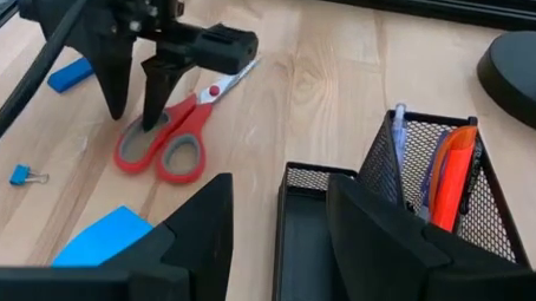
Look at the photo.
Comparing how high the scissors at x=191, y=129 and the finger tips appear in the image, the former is higher.
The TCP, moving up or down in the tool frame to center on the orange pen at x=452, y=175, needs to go 46 millimeters down.
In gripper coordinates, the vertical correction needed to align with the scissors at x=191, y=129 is 66 millimeters down.
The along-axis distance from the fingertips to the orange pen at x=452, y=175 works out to 92 millimeters.
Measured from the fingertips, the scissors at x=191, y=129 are 229 millimeters away.
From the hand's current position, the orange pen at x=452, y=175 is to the right.
